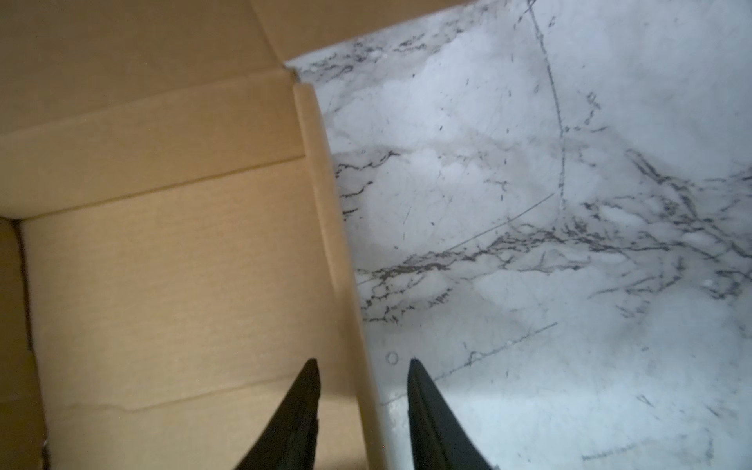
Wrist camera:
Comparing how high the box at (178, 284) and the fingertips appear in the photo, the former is higher.
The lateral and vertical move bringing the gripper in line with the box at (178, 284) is 8.0 centimetres to the left and 1.3 centimetres up.
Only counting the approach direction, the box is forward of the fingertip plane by 3.1 centimetres.
